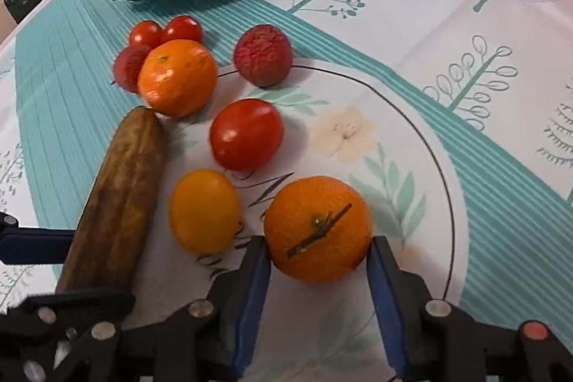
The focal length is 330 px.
A grasp on the citrus fruit located at <318, 219> requires a jaw opening of about 3.7 cm.
In this image, the depth of the citrus fruit located at <318, 219> is roughly 10.6 cm.
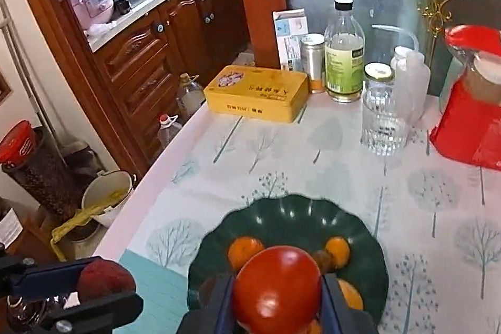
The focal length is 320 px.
A grasp on the large red tomato requires a jaw opening of about 3.6 cm.
In this image, the depth of the small orange fruit located at <244, 246> is roughly 38.6 cm.
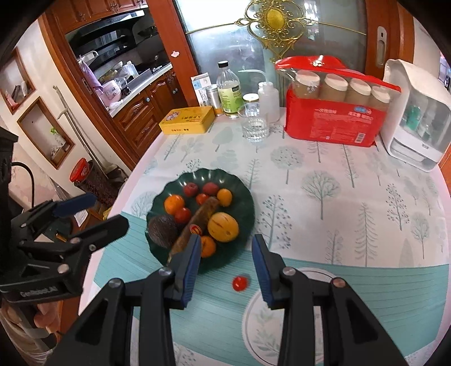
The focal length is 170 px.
A grasp on the yellow round fruit located at <223, 228> requires a jaw opening of about 5.7 cm.
In this image, the depth of the dark green wavy plate is roughly 34.1 cm.
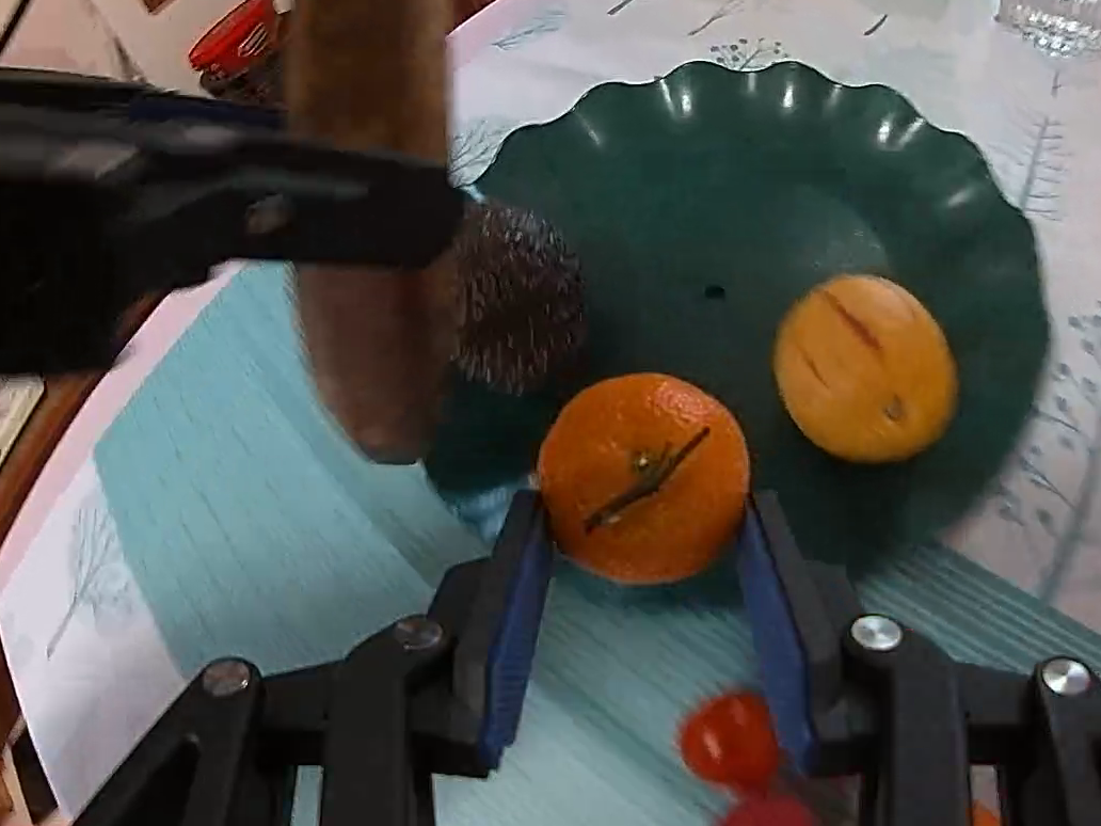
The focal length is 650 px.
In this image, the depth of the citrus fruit located at <643, 459> is roughly 10.6 cm.
